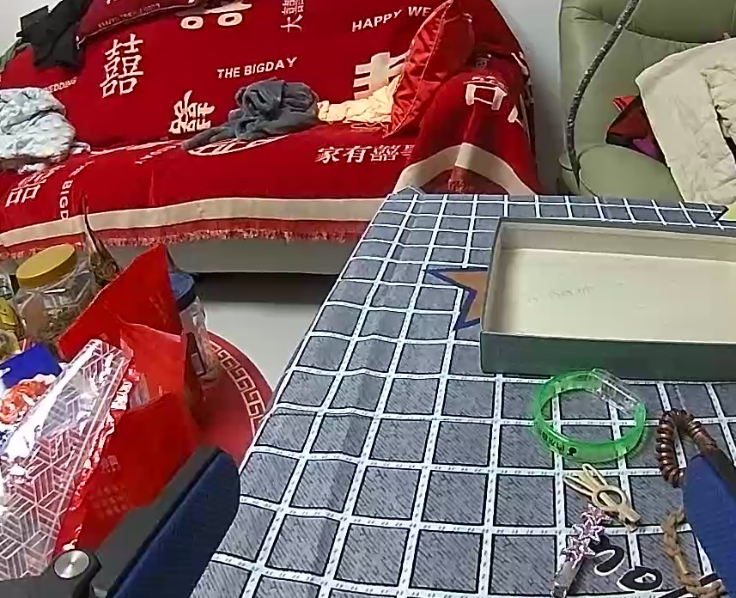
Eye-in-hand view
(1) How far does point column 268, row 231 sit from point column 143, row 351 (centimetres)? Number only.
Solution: 91.3
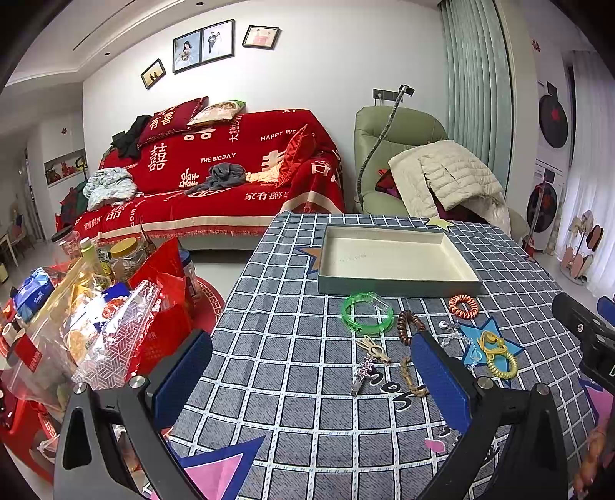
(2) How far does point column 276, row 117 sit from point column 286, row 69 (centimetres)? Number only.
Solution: 52.3
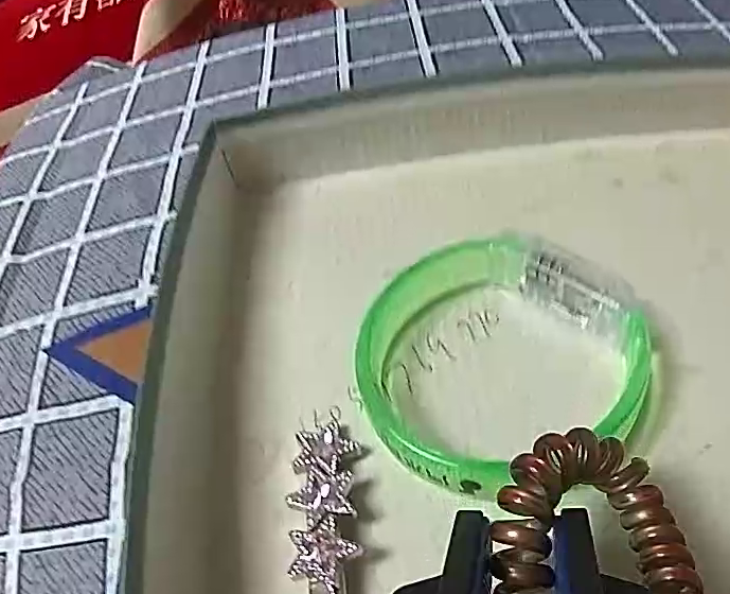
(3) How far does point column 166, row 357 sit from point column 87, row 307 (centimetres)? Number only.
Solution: 8.2
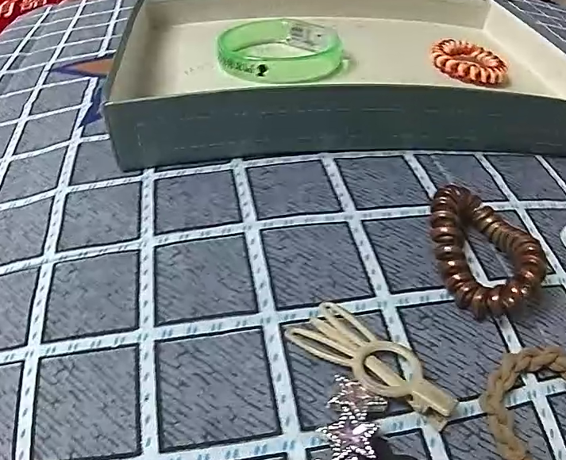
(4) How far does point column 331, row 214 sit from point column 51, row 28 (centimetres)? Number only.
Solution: 36.0
